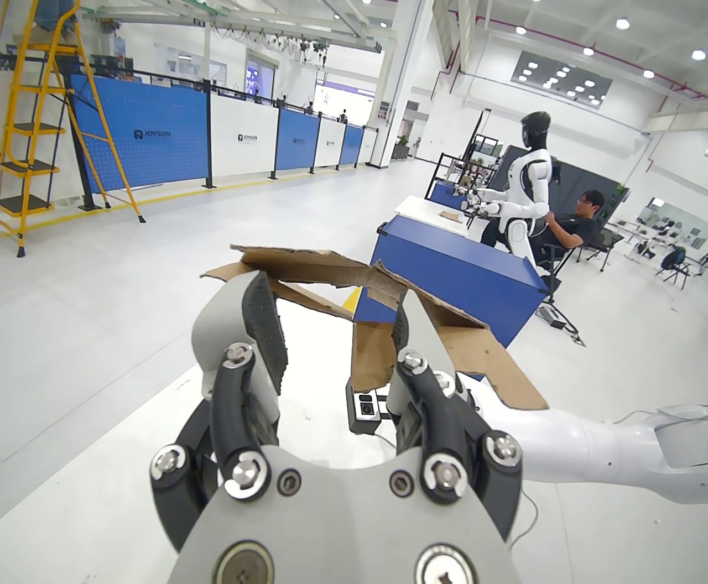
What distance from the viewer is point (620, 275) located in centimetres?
473.6

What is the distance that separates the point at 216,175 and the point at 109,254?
2126 mm

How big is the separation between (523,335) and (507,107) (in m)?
6.39

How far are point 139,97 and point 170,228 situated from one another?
126.7cm

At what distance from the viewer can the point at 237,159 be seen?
3.65m

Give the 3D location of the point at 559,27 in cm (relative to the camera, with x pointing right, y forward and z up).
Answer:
(442.7, 473.5, 561.4)

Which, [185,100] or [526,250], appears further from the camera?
[185,100]

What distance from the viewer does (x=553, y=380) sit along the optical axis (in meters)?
1.77

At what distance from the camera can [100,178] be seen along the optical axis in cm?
222.6

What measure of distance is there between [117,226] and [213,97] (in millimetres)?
1929

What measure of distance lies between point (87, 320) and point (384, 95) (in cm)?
669.5

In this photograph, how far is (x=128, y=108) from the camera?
220.5cm

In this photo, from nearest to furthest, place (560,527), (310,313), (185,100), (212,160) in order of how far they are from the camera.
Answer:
(310,313) → (560,527) → (185,100) → (212,160)

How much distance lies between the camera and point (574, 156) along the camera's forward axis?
5622mm

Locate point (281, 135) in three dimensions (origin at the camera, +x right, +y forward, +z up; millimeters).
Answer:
(-1024, 4227, 2665)

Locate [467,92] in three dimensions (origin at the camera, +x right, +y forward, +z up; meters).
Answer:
(2.905, 5.984, 4.904)

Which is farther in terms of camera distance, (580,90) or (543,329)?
(580,90)

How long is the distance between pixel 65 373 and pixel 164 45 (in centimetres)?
675.1

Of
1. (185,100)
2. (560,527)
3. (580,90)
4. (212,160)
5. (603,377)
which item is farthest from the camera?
(580,90)

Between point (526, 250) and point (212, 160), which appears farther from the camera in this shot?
point (212, 160)

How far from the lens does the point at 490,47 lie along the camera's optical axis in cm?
551.1

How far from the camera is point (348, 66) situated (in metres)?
5.83

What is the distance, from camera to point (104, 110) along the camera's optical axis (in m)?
2.04
